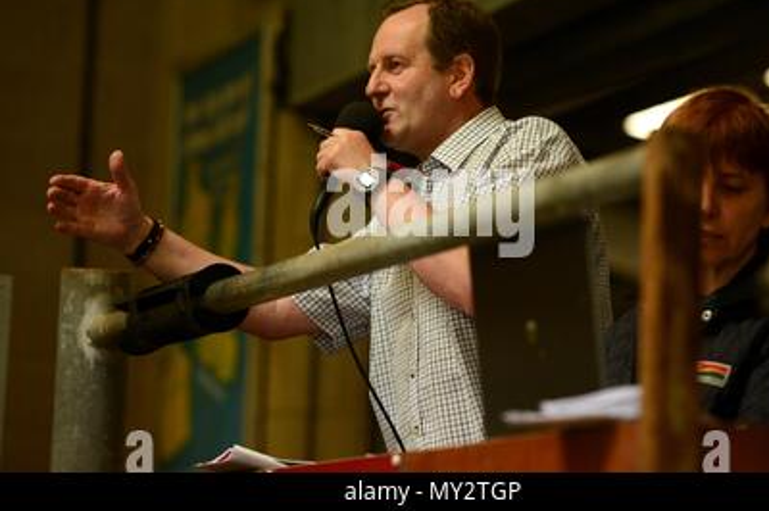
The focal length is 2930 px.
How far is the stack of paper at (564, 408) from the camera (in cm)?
266.4
